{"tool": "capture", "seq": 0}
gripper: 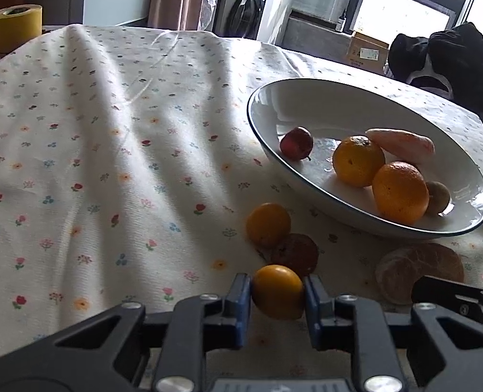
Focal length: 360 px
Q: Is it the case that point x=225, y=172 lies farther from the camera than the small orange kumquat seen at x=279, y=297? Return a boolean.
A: true
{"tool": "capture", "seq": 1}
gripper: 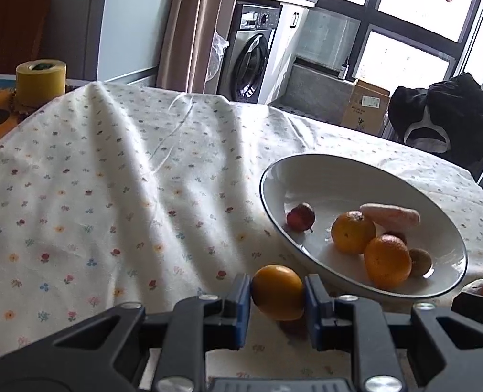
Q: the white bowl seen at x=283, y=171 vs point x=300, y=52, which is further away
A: point x=300, y=52
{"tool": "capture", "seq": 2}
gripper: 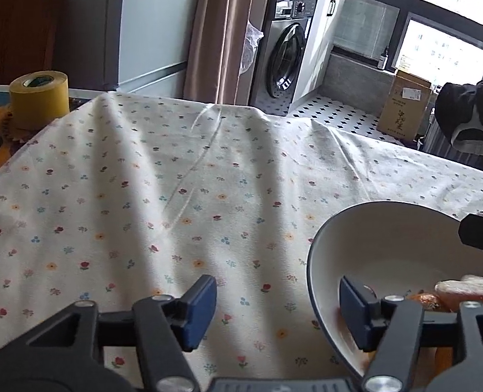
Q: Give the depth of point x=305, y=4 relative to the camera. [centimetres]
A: about 170.4cm
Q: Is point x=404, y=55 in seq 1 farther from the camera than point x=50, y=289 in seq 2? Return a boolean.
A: true
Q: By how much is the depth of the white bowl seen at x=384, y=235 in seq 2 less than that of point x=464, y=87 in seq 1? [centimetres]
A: 82.4cm
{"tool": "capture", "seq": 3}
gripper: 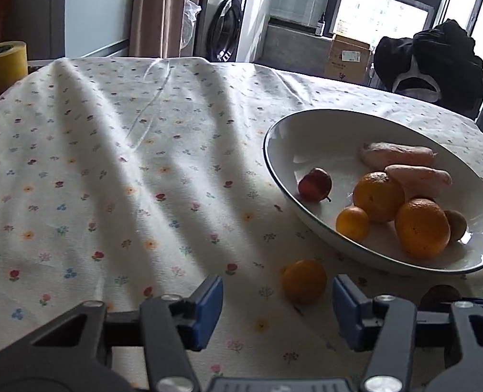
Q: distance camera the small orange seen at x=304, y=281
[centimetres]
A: about 18.8cm
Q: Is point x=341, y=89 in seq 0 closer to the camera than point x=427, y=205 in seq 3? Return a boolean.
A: false
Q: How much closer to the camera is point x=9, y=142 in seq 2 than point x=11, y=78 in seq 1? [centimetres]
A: 16.2cm
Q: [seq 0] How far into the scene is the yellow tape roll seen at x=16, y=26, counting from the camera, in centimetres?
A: about 35.3cm
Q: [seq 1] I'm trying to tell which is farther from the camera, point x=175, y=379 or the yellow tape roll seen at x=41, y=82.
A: the yellow tape roll seen at x=41, y=82
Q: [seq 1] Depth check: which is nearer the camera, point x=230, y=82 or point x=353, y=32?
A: point x=230, y=82
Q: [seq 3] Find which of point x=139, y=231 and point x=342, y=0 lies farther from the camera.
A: point x=342, y=0
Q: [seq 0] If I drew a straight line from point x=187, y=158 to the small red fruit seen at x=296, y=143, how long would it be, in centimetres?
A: about 8.0cm
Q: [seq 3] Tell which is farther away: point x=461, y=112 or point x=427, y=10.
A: point x=427, y=10
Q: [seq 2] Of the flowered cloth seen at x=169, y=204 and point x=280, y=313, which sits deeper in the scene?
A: the flowered cloth seen at x=169, y=204
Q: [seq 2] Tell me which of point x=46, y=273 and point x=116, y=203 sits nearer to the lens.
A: point x=46, y=273
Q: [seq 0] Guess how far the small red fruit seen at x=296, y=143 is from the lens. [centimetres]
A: about 25.6cm
